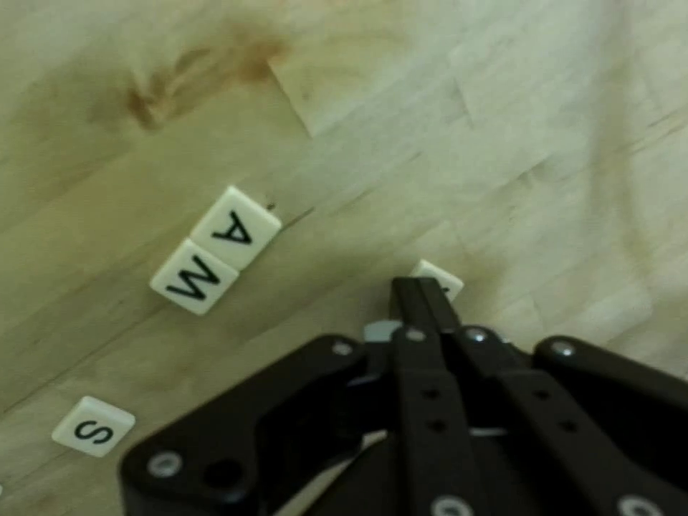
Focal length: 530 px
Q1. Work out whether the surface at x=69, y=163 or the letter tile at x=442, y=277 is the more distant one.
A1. The letter tile at x=442, y=277

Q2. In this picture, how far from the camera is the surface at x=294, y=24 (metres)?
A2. 0.127 metres

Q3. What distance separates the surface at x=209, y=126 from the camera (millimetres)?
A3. 133 millimetres

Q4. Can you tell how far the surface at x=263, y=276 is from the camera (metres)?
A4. 0.159 metres

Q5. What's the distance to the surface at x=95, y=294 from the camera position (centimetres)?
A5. 14.7 centimetres

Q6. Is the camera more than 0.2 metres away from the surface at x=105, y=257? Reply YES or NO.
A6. NO

